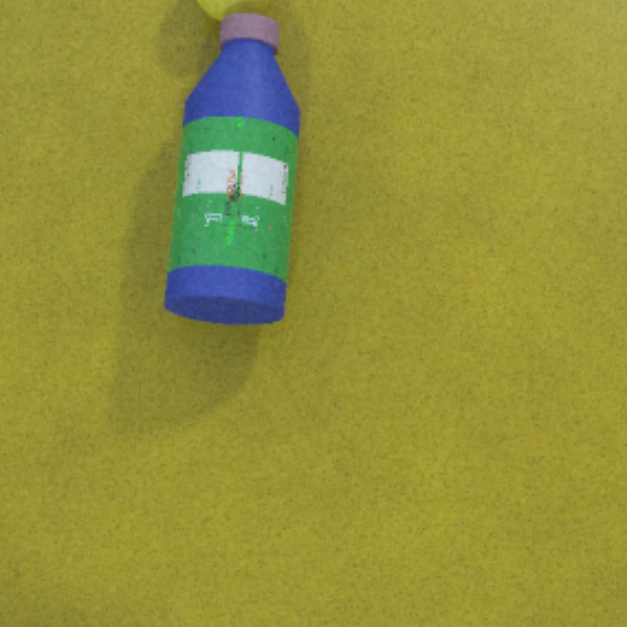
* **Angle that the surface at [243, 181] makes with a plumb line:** 79 deg
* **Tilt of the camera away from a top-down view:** 13 deg
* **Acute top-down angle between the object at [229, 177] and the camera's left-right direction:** 86 deg
